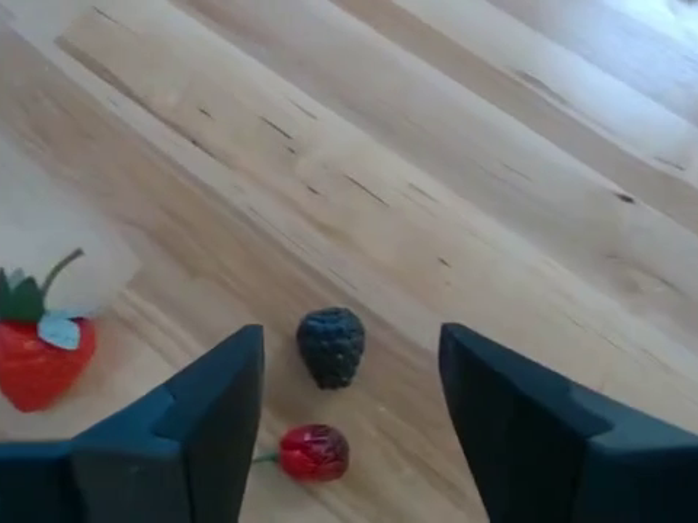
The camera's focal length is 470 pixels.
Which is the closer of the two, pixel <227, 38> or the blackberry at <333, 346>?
the blackberry at <333, 346>
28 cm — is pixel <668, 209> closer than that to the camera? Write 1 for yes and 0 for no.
1
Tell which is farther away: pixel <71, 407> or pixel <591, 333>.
pixel <591, 333>
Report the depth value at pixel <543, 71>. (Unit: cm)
21.1 cm
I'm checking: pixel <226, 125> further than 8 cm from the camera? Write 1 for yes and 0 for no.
1
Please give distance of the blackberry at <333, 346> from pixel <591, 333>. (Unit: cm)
9.9 cm
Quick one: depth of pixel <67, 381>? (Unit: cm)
14.3 cm
